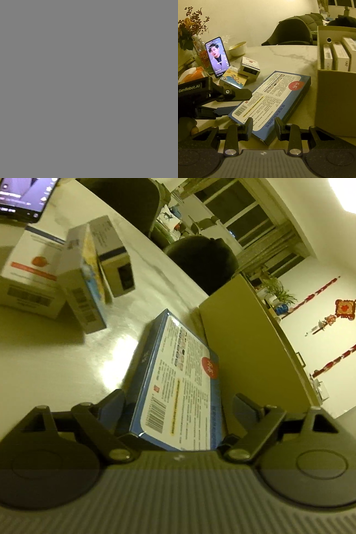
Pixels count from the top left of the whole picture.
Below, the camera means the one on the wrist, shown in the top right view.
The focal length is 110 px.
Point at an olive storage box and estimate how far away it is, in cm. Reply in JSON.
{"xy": [347, 102], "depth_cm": 9.1}
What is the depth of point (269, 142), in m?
0.164
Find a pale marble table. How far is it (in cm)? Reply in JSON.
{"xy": [291, 55], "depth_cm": 40.5}
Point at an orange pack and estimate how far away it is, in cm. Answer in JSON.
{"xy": [193, 74], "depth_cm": 37.9}
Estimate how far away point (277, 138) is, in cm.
17.6
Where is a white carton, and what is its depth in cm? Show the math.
Location: (249, 67)
Edges: (240, 64), (260, 71)
Span in pixels = √((260 − 240)² + (71 − 64)²) = 21 px
True span ≈ 6.0 cm
Distance from the camera = focal length × true span ÷ span in pixels = 110 × 6.0 ÷ 21 = 31.4 cm
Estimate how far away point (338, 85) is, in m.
0.086
